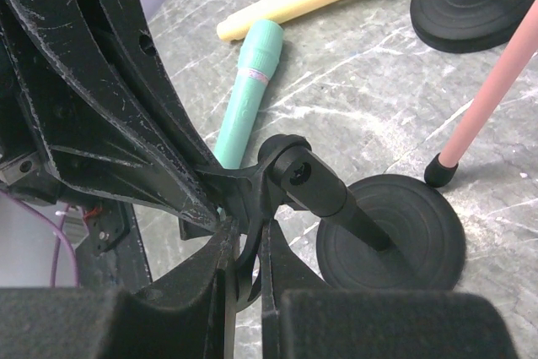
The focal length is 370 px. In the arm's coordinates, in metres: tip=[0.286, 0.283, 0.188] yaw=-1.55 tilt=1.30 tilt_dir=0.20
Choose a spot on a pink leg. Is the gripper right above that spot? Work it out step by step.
Pink leg: at (516, 48)
Going straight down, the gripper lands at: (382, 274)
Offset right in the picture ≈ 0.110 m
Offset up in the picture ≈ 0.095 m
Picture right, in the arm's axes = (cos(yaw), sin(yaw)) = (cos(-1.55), sin(-1.55)) = (0.021, -1.000)
Picture up, in the arm's axes = (-sin(yaw), cos(yaw)) = (1.000, 0.021)
Move = offset right · picture right + offset up · picture up = 0.110 · (0.021, -1.000) + 0.095 · (1.000, 0.021) = (0.097, -0.108) m
New position = tip + move = (0.286, 0.283) + (0.097, -0.108) = (0.383, 0.175) m
Length of the move = √(0.097² + (-0.108)²) = 0.145 m
Lined up (within 0.02 m)? 0.145 ≥ 0.02, so no
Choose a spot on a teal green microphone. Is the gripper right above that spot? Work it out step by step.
Teal green microphone: at (260, 50)
Going straight down, the gripper lands at: (382, 274)
Offset right in the picture ≈ -0.091 m
Offset up in the picture ≈ 0.235 m
Picture right, in the arm's axes = (cos(yaw), sin(yaw)) = (cos(-1.55), sin(-1.55)) = (0.021, -1.000)
Picture up, in the arm's axes = (-sin(yaw), cos(yaw)) = (1.000, 0.021)
Move = offset right · picture right + offset up · picture up = -0.091 · (0.021, -1.000) + 0.235 · (1.000, 0.021) = (0.233, 0.096) m
New position = tip + move = (0.286, 0.283) + (0.233, 0.096) = (0.519, 0.379) m
Length of the move = √(0.233² + 0.096²) = 0.252 m
Lined up (within 0.02 m)? 0.252 ≥ 0.02, so no
